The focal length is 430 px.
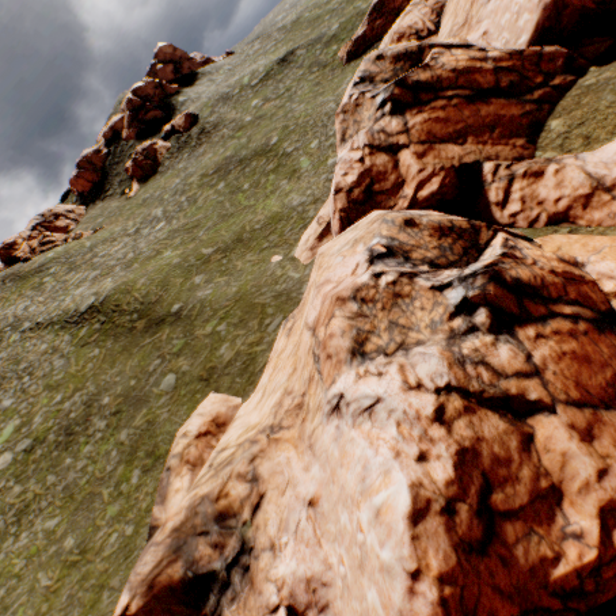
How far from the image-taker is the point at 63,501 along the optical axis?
26.9 metres

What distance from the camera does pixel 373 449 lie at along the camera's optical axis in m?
11.0

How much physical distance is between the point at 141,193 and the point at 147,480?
43387mm

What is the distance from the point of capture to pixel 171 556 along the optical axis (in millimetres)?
16745

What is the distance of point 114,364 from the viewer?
3275 centimetres

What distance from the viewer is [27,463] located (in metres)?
30.6

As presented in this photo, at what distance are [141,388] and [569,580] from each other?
1020 inches

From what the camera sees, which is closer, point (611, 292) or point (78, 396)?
point (611, 292)

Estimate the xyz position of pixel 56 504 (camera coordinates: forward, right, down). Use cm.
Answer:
(2698, -1403, 1096)

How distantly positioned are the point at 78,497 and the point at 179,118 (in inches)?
1951

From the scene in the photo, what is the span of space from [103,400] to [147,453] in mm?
7173

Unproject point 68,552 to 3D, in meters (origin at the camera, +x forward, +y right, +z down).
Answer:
(23.89, -11.76, 12.10)

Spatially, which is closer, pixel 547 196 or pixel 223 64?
pixel 547 196

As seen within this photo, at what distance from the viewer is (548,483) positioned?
10.2 meters

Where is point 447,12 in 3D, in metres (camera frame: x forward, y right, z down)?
(34.41, 11.85, -25.17)

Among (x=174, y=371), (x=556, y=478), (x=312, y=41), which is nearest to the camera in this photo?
(x=556, y=478)

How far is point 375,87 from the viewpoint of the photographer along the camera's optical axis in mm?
25822

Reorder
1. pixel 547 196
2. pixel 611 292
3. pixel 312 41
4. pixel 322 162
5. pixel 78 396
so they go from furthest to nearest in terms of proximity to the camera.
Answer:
1. pixel 312 41
2. pixel 322 162
3. pixel 78 396
4. pixel 547 196
5. pixel 611 292

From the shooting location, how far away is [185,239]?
40633mm

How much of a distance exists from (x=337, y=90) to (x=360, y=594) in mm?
43186

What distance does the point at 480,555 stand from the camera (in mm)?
9141

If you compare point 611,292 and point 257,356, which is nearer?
point 611,292

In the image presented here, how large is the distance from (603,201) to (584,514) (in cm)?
1310
